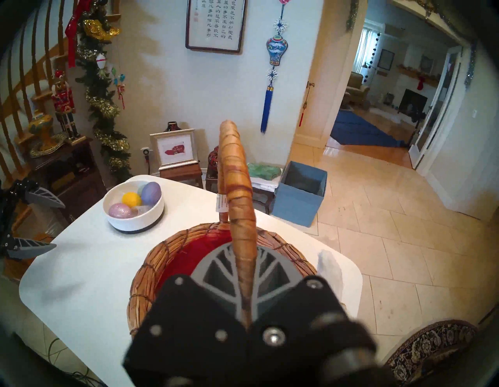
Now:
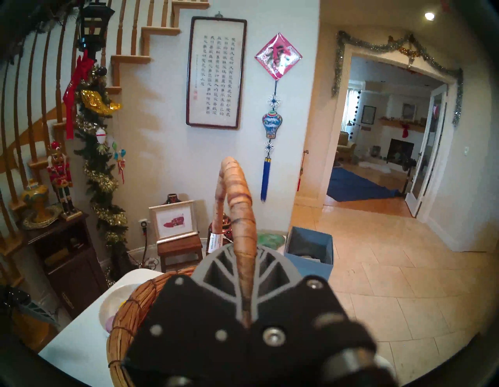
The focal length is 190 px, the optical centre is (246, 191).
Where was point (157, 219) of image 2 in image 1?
[159, 146]
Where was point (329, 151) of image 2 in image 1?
[338, 91]
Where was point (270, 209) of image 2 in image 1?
[270, 141]
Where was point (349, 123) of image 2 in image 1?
[364, 65]
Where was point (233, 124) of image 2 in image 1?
[235, 48]
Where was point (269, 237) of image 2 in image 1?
[266, 168]
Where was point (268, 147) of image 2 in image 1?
[271, 74]
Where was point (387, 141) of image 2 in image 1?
[402, 90]
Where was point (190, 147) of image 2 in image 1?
[190, 72]
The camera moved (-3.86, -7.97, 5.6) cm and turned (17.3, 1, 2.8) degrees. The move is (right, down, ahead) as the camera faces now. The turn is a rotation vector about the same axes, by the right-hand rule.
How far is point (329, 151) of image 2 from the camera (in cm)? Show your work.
Match in image 1: (338, 91)
Lens distortion: too large to triangulate
Estimated depth ≈ 248.3 cm
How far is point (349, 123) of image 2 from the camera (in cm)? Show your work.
Match in image 1: (364, 65)
Lens distortion: too large to triangulate
Estimated depth ≈ 533.4 cm
